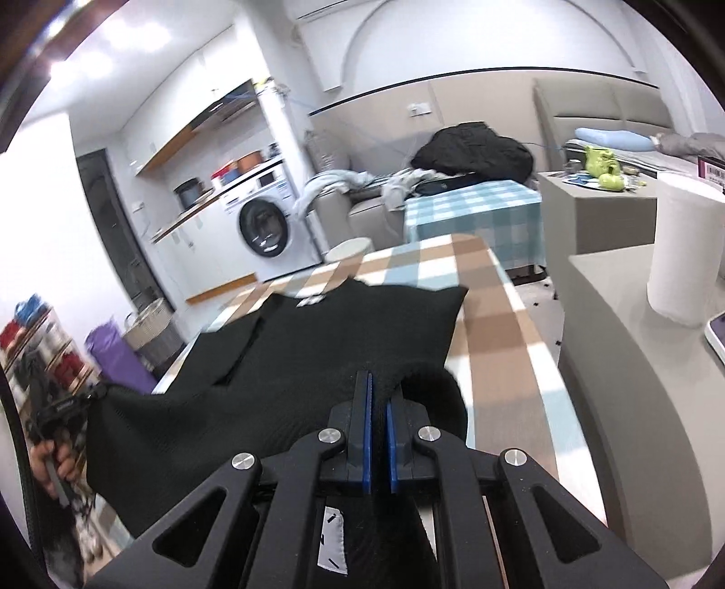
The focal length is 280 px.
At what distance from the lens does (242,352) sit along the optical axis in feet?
1.368

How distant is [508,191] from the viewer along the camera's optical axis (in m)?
1.180

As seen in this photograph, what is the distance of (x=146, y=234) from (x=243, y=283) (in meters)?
1.606

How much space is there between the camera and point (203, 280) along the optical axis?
8.889 ft

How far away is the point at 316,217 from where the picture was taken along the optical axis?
6.064 ft

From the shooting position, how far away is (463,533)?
0.140 ft

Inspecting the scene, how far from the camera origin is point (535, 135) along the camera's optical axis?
2.059 metres

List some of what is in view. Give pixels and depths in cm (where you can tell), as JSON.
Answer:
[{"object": "paper roll", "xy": [684, 249]}, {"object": "black garment", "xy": [340, 326], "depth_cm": 38.5}]

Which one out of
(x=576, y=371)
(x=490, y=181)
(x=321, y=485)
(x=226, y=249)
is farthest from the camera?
(x=226, y=249)

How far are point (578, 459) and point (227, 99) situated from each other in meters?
3.005

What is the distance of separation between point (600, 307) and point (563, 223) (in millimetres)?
537

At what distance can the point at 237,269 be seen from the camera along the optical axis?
2543mm

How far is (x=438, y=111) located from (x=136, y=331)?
121.37 inches

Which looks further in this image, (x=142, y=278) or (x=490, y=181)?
(x=142, y=278)

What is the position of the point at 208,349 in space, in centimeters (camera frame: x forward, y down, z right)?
(45.8, 7.2, -31.1)

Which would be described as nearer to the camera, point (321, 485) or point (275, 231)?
point (321, 485)

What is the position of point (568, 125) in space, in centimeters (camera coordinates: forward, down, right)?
(182.7, -189.8, 199.7)

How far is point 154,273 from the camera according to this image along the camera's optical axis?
264.5 cm
